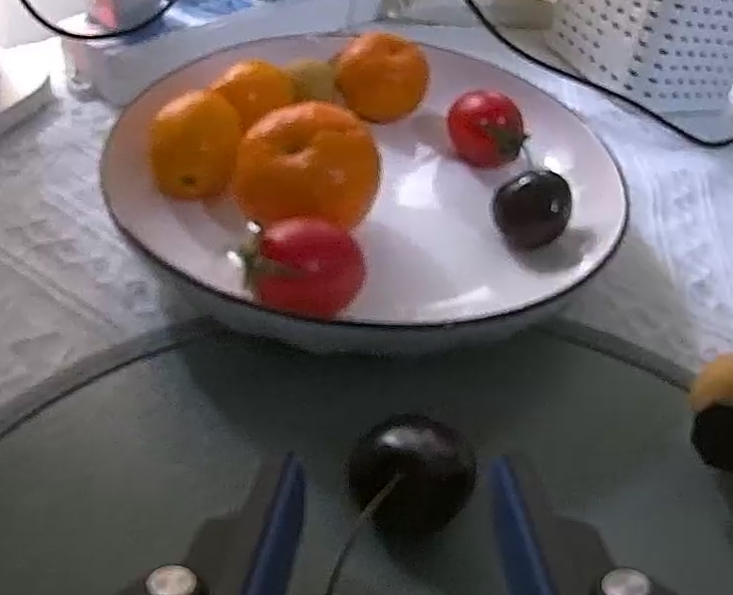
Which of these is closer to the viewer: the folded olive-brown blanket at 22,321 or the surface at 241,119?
not visible
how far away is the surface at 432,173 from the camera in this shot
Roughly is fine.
23 cm
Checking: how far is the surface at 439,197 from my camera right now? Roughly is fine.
22 cm
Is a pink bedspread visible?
no
